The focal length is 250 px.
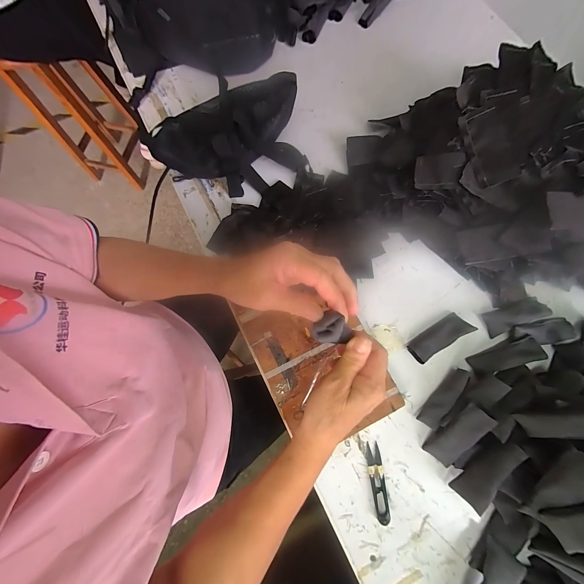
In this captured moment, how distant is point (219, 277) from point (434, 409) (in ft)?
1.23

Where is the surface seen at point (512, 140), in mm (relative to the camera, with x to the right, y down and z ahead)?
(335, -229, 376)

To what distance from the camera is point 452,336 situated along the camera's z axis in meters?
0.40

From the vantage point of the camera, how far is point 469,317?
0.43 metres

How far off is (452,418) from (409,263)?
25.3 centimetres

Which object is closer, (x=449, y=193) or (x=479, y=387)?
(x=479, y=387)

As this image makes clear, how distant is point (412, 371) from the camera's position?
407 mm

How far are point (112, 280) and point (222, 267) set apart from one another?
0.14 m

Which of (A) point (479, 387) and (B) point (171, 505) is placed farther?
(A) point (479, 387)

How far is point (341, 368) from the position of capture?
0.740ft

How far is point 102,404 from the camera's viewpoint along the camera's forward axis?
21.5 cm

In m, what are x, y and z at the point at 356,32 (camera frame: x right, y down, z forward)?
(0.155, -0.622, 0.593)

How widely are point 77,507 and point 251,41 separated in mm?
775

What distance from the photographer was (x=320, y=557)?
0.76 metres

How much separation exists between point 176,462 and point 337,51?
841 mm

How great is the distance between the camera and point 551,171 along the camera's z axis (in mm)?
369

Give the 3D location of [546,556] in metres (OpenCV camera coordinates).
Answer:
(0.307, 0.320, 0.300)

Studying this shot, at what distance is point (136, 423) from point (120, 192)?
1.75 metres

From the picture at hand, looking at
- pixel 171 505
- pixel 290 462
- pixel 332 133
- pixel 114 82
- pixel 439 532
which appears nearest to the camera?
pixel 290 462

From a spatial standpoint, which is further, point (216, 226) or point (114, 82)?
point (114, 82)

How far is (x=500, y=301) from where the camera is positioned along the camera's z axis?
0.43 meters

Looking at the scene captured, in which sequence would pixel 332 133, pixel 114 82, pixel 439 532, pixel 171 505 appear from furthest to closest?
1. pixel 114 82
2. pixel 332 133
3. pixel 439 532
4. pixel 171 505

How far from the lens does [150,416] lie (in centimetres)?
25.1
